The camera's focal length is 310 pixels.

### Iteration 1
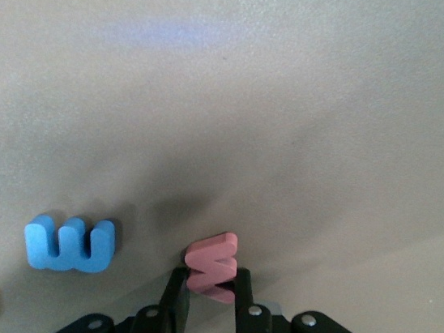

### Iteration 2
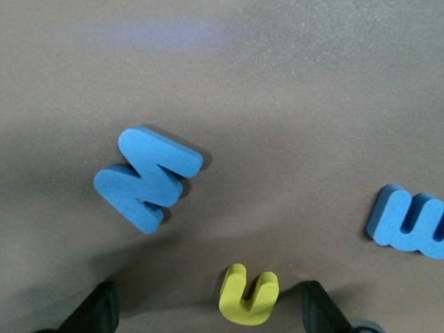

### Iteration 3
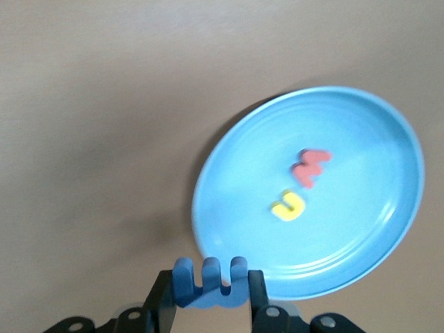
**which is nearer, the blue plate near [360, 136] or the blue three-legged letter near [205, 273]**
The blue three-legged letter is closest.

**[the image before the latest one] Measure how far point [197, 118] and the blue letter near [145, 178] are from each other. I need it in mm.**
roughly 30 mm

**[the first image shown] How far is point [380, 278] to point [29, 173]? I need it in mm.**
approx 179 mm

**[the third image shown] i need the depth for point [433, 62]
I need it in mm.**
Roughly 251 mm.

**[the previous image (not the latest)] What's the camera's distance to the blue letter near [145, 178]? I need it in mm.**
About 122 mm.

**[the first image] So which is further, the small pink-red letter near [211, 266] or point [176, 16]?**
Looks like the small pink-red letter near [211, 266].

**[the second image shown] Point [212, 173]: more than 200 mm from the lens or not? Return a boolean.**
false

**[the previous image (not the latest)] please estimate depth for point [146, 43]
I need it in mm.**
Looks like 116 mm.

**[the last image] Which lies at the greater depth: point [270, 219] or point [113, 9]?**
Point [270, 219] is farther.

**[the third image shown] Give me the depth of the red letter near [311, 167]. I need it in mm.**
Maybe 261 mm.

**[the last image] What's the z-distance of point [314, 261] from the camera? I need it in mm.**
Approximately 302 mm.

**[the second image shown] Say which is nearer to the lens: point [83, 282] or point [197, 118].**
That would be point [197, 118].

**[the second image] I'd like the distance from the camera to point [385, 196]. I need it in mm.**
The depth is 122 mm.

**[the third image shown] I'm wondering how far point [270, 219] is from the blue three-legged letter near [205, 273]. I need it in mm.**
About 143 mm apart.

